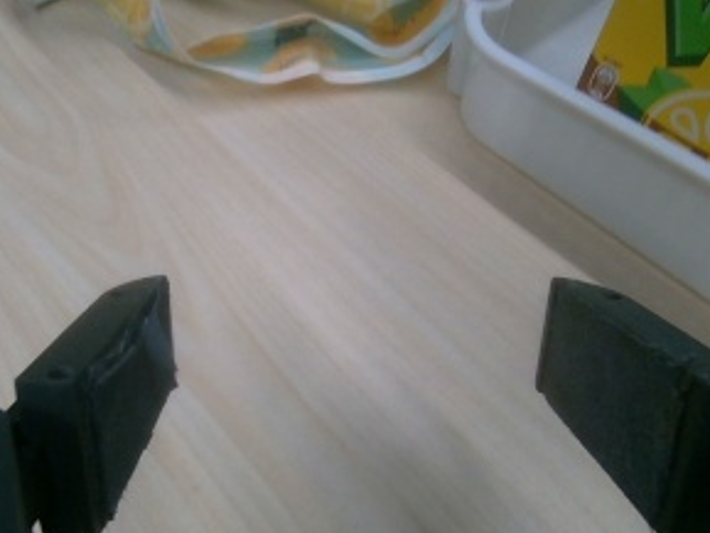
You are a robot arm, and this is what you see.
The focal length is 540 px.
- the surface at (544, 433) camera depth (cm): 13.8
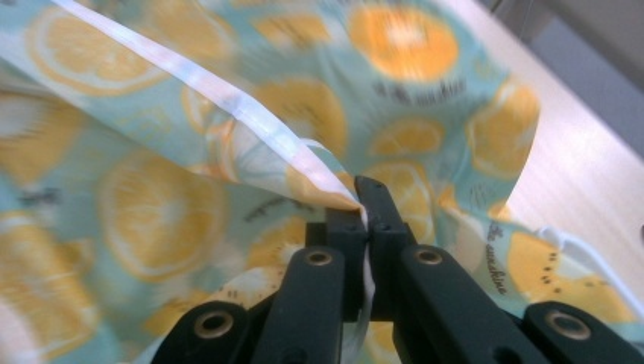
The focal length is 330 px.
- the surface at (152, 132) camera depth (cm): 10.0
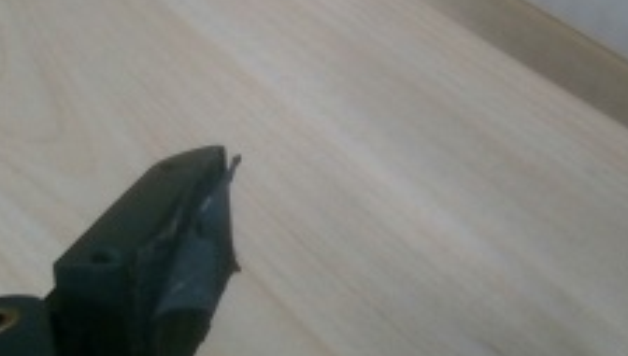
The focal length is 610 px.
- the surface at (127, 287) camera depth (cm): 6.6
